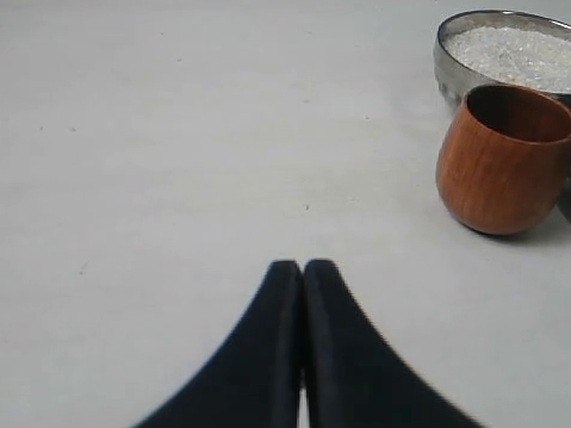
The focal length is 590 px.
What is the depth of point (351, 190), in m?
0.396
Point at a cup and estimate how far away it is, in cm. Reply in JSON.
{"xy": [504, 157], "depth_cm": 32.6}
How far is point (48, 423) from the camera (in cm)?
25.4
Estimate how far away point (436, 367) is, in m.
0.292
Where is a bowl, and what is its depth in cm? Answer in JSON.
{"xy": [457, 79], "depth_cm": 42.3}
